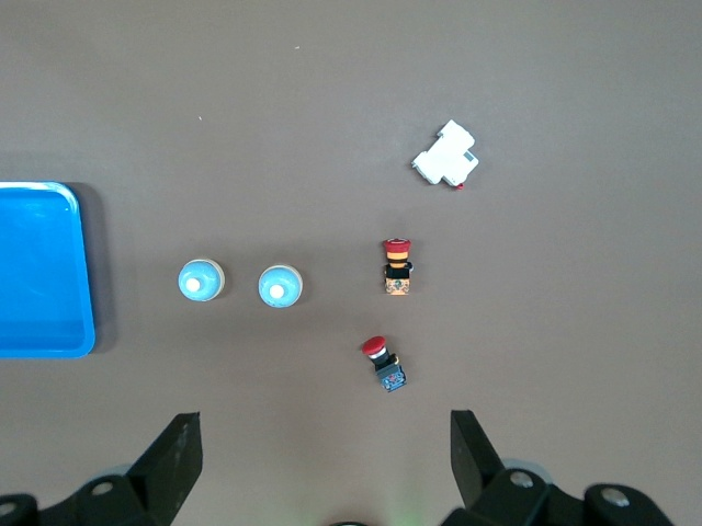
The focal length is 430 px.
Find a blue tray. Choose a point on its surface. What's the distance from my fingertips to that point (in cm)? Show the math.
Where the fingertips would meet: pixel (325, 419), depth ≈ 16.4 cm
Blue tray: pixel (45, 269), depth ≈ 64.3 cm
Forward = object depth - fingertip depth = 64.3 - 16.4 = 47.9 cm
Right of the fingertips ≈ -46.0 cm
Down from the fingertips ≈ -5.3 cm
Total distance = √(forward² + right² + down²) = √(47.9² + (-46.0)² + (-5.3)²) = 66.6 cm
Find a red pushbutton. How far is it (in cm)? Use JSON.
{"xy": [384, 364], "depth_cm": 63.0}
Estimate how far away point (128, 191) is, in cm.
62.0
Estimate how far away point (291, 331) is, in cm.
65.3
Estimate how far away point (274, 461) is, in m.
0.696
